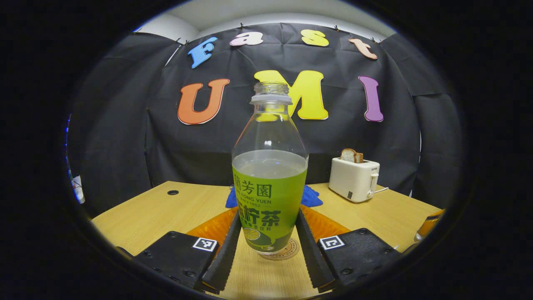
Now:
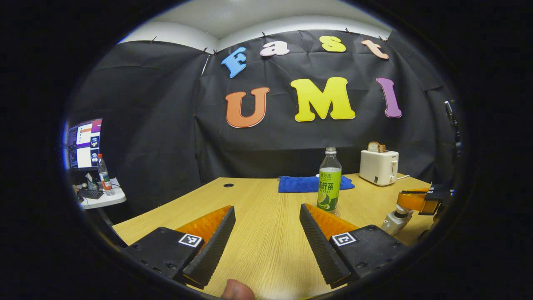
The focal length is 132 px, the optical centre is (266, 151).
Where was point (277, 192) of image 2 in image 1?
[224, 205]
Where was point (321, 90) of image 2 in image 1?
[290, 83]
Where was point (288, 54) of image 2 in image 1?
[260, 44]
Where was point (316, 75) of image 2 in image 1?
[286, 67]
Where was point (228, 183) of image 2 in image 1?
[173, 189]
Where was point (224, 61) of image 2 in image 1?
[191, 51]
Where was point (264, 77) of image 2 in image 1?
[226, 68]
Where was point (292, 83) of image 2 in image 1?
[256, 74]
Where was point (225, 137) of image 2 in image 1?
[174, 135]
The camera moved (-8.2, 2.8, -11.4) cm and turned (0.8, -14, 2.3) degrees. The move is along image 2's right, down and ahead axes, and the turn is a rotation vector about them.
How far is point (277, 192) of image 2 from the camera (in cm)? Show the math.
In image 1: (224, 205)
Lens distortion: too large to triangulate
Estimated depth ~ 52.3 cm
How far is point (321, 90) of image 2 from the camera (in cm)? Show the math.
In image 1: (290, 83)
Lens distortion: too large to triangulate
Estimated depth ~ 63.4 cm
